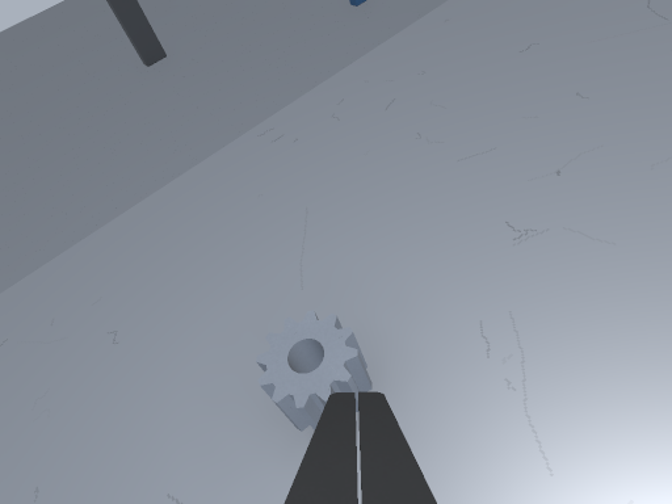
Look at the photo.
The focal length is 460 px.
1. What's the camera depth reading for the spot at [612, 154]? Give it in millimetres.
roughly 179 mm
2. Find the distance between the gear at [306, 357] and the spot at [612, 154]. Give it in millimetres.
roughly 143 mm
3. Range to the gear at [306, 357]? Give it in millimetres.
roughly 139 mm
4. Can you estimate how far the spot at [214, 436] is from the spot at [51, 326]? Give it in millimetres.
roughly 99 mm
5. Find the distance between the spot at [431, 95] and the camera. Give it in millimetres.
roughly 234 mm
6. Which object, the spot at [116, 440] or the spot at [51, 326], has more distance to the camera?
the spot at [51, 326]
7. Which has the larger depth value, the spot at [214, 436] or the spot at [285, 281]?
the spot at [285, 281]
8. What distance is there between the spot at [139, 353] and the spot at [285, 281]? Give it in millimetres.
roughly 61 mm
